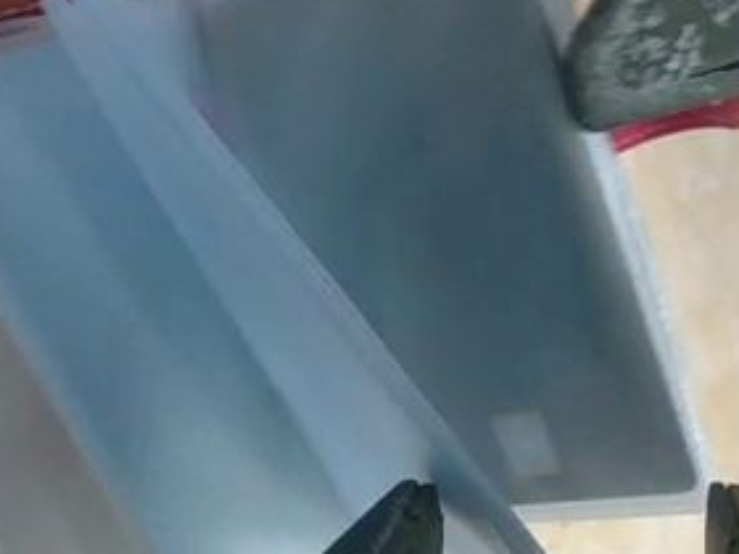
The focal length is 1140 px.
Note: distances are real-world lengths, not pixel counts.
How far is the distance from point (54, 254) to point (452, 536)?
62 millimetres

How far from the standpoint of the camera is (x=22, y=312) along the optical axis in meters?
0.148

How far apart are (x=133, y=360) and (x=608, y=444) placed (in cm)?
6.5

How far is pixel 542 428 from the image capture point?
0.526ft

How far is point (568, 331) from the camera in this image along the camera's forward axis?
0.155 metres

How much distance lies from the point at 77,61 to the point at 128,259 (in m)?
0.024

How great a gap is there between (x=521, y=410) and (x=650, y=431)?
1.9 cm

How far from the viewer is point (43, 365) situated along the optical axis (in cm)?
15.1

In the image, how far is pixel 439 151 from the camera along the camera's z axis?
6.15 inches

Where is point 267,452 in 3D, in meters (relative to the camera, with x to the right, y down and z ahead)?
(-0.013, 0.024, 0.157)

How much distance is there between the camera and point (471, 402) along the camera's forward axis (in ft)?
0.537

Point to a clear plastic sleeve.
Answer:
(436, 207)

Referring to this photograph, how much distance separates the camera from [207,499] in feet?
0.511

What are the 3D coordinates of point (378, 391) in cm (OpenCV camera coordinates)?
(0.2, 1.4, 14.4)

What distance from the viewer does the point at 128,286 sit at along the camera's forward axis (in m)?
0.149
